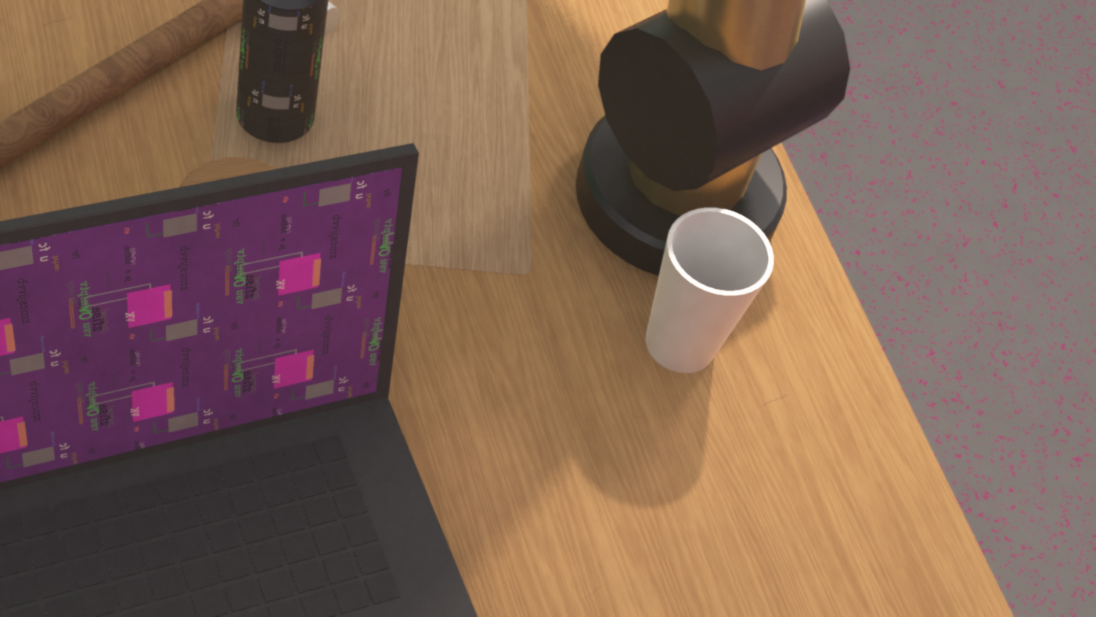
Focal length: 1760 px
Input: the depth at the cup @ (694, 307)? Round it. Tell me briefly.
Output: I'd say 107 centimeters.
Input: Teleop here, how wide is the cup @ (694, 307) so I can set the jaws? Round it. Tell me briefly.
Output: Around 6 centimeters across.
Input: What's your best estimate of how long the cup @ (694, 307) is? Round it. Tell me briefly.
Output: Estimated 11 centimeters.
